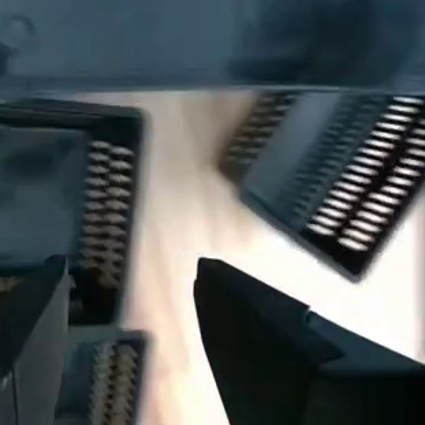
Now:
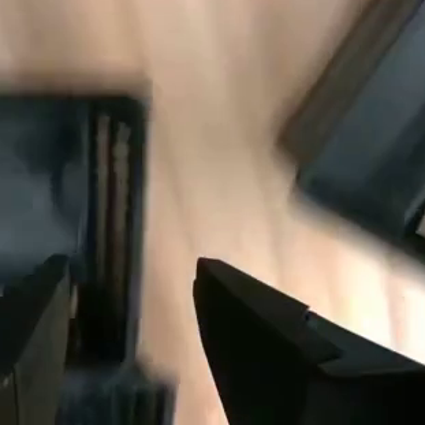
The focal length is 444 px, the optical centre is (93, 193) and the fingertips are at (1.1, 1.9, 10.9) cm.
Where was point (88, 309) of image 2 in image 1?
[81, 286]
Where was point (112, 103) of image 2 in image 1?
[117, 122]
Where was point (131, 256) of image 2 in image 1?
[124, 244]
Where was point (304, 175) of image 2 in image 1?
[237, 188]
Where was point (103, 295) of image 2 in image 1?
[94, 272]
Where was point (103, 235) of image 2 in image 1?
[97, 227]
